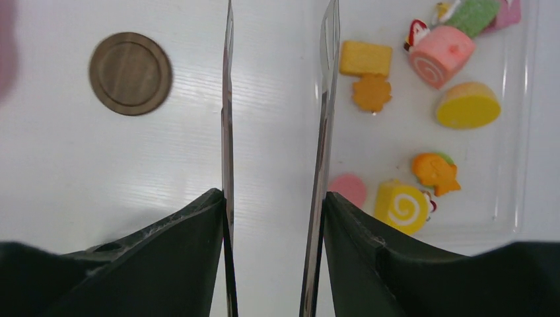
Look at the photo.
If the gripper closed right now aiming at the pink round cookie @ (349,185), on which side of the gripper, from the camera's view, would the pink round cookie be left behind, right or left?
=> Right
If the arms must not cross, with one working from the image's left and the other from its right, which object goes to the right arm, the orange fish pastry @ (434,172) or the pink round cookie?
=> The orange fish pastry
